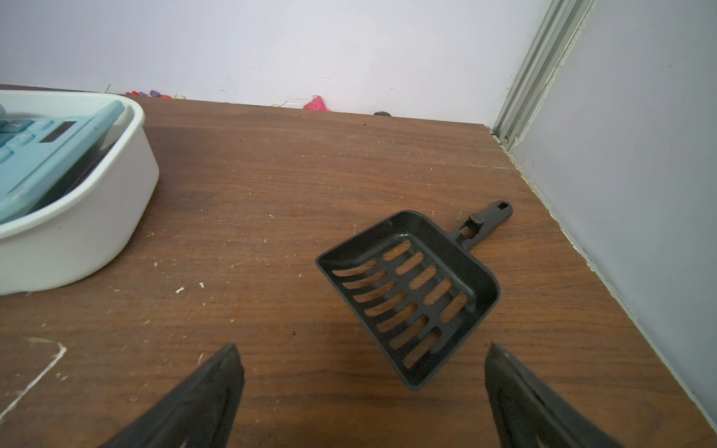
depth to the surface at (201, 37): 35.3 cm
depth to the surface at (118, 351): 15.7 cm
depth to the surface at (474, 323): 16.5 cm
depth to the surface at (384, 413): 15.1 cm
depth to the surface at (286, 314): 18.3 cm
